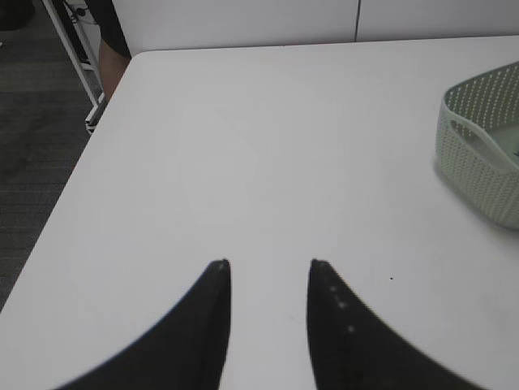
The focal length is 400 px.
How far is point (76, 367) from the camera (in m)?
0.34
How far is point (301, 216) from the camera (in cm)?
42.2
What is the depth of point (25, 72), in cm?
198.1
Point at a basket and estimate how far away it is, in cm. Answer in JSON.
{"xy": [478, 154], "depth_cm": 36.1}
